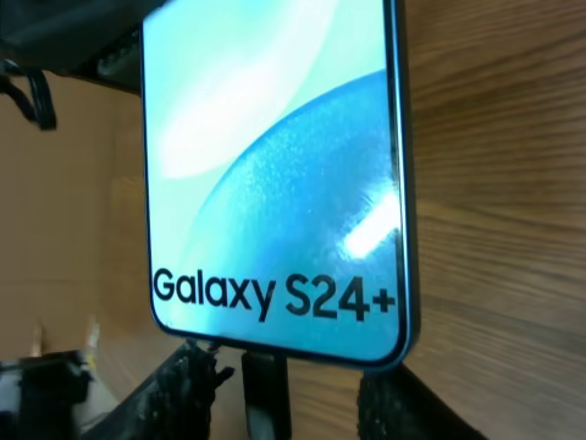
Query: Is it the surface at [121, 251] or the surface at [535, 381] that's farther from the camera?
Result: the surface at [121, 251]
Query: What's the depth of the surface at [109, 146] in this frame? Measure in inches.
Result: 33.4 inches
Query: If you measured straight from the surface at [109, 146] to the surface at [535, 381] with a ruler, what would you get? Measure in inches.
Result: 33.5 inches
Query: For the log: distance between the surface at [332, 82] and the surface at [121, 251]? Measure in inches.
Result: 31.2 inches
